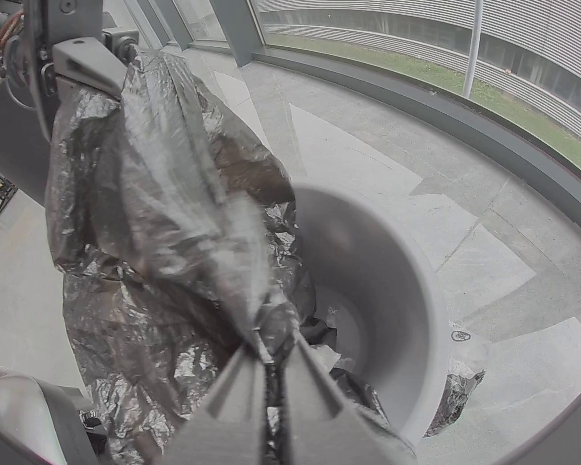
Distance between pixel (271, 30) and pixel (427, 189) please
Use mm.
Roughly 887 mm
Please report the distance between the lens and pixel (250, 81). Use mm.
Roughly 778 mm
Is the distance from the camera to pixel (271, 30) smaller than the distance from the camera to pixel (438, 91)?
No
